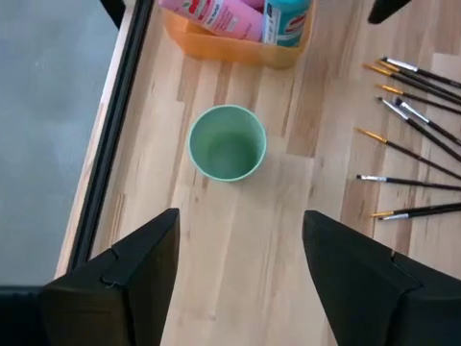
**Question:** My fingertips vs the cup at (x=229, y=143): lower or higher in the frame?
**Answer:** lower

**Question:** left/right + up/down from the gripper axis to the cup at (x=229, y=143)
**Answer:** right by 8 millimeters, down by 46 millimeters

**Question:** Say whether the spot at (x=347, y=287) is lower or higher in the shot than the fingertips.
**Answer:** lower

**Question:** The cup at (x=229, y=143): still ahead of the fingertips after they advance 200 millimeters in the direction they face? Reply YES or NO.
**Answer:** YES

